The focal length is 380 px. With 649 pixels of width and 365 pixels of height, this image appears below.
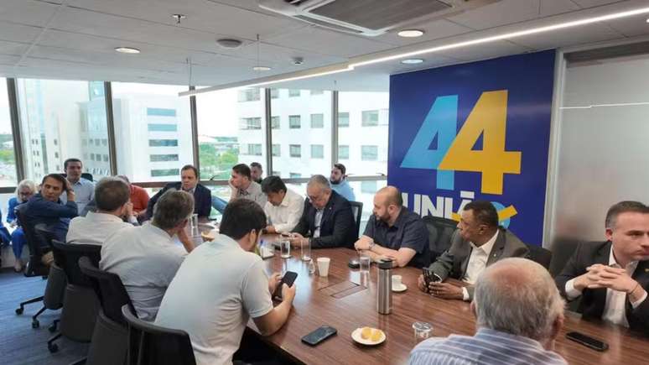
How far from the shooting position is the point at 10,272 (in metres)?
5.11

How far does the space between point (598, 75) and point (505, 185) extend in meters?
1.38

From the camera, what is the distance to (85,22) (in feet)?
9.40

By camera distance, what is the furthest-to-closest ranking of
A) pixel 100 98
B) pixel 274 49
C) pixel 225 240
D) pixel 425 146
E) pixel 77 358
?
pixel 100 98
pixel 425 146
pixel 274 49
pixel 77 358
pixel 225 240

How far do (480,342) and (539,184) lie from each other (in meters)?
3.53

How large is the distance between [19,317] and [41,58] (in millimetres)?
2652

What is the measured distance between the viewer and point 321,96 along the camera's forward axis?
24.0 feet

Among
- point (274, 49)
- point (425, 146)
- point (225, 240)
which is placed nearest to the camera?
point (225, 240)

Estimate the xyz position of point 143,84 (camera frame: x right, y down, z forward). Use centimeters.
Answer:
(-284, -154, 593)

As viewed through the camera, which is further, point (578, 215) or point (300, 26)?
point (578, 215)

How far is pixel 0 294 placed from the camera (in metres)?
4.27

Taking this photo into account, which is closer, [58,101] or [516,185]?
[516,185]

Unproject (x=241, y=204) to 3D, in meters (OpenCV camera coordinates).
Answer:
(-0.40, 0.11, 1.83)

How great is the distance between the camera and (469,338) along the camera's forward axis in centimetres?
105

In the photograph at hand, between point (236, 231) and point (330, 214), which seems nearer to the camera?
point (236, 231)

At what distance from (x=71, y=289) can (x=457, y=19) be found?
3323 millimetres

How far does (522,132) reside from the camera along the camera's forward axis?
4.07 meters

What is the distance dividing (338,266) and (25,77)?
5.27m

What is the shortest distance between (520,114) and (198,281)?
3.83 metres

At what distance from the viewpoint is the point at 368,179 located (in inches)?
297

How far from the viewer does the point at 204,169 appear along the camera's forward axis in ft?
21.4

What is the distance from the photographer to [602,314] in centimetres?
180

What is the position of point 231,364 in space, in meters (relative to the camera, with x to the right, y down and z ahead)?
(-0.39, 0.76, 1.57)
